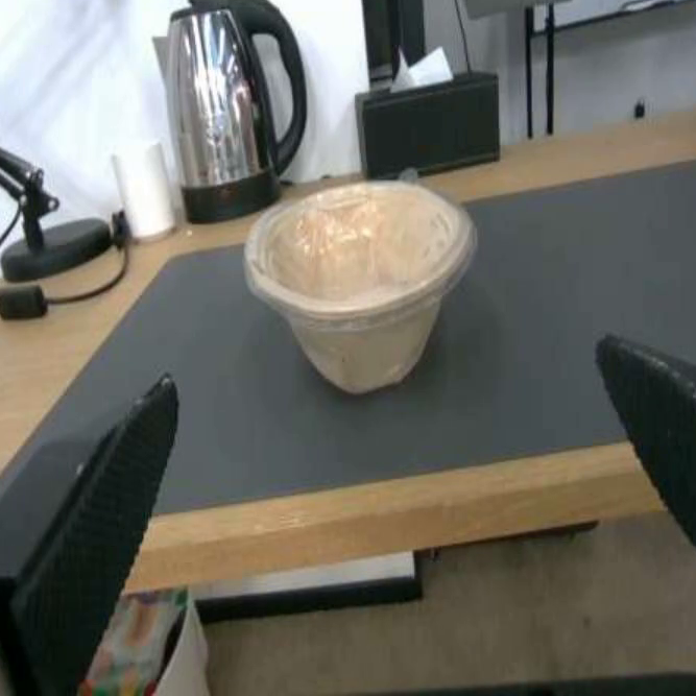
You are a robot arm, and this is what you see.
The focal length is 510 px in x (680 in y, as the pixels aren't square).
dist the bowl located at column 358, row 264 to the black tissue box located at column 431, row 128? Report lengths in millimeters. Answer: 385
The black tissue box located at column 431, row 128 length? Report lengths in millimeters. Answer: 204
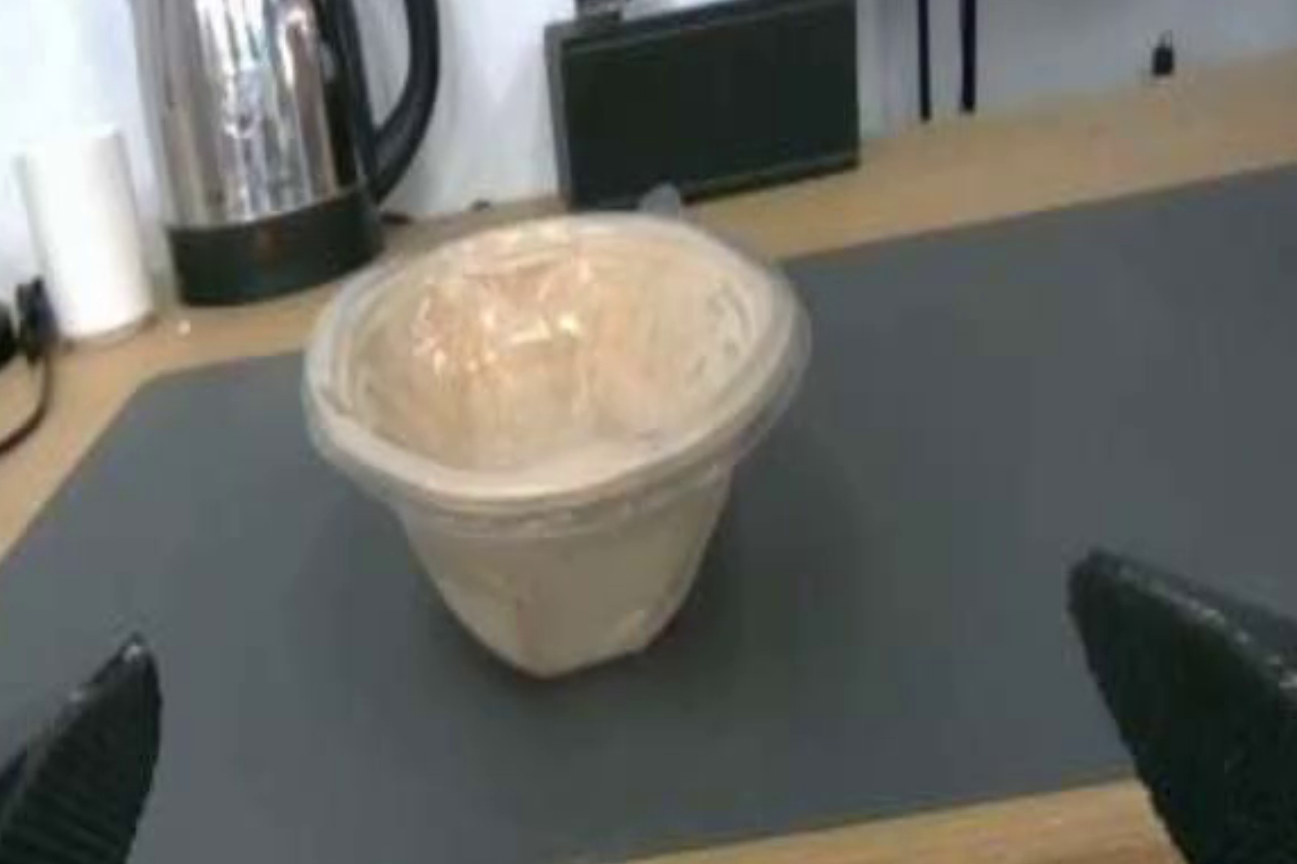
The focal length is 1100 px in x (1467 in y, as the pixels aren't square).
dist the steel kettle located at column 280, row 159 to the bowl located at column 552, row 391? Report lengths in millimeters. Answer: 379
